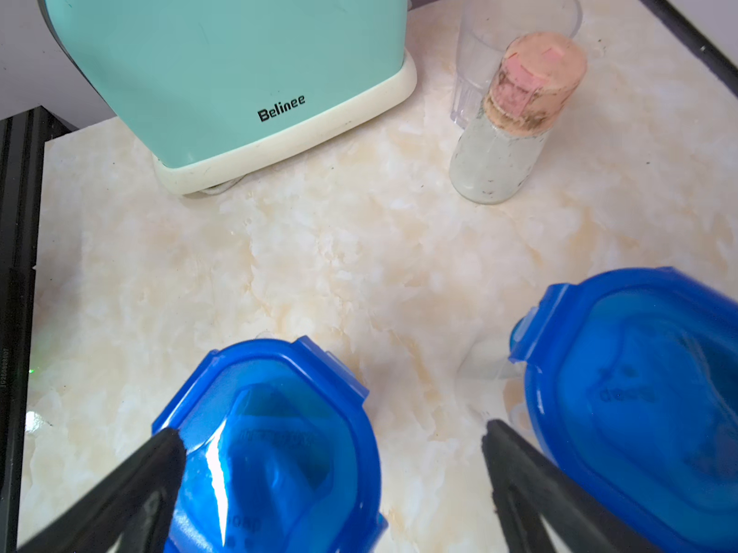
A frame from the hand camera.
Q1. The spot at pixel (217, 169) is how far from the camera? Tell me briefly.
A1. Looks like 11in.

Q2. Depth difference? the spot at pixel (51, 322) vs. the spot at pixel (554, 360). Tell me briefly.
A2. 6in.

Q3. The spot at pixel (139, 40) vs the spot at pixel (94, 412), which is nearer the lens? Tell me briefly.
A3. The spot at pixel (139, 40), I think.

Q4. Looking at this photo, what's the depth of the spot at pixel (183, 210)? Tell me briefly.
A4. Approximately 12in.

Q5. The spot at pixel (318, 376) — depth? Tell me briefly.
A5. Its depth is about 5in.

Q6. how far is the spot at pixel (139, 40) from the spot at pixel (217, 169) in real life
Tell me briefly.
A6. Around 4in.

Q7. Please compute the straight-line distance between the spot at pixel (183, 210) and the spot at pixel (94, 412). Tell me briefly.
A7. approx 7in

